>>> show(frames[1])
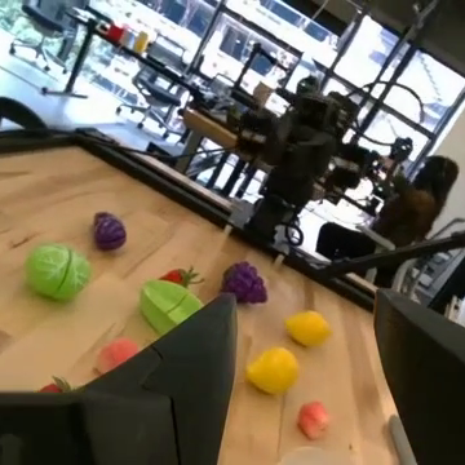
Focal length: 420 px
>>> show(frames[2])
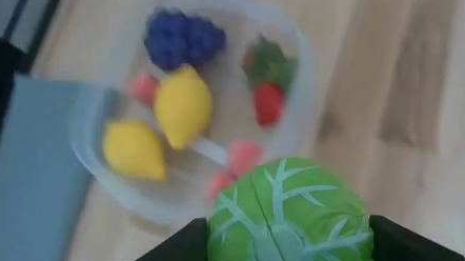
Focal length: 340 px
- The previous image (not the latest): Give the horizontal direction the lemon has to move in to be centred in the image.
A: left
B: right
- A: left
